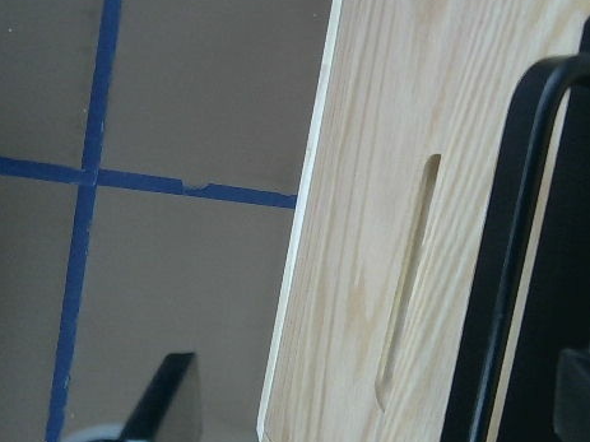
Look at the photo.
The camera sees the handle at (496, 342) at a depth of 16.4 centimeters.
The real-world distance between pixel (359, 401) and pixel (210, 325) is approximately 14.4 centimeters.
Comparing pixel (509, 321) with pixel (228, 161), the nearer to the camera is pixel (509, 321).
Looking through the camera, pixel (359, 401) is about 30.1 centimeters away.
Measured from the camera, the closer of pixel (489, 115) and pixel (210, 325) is pixel (489, 115).
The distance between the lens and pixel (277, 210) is 40.8 centimeters.
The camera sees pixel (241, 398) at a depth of 43.2 centimeters.
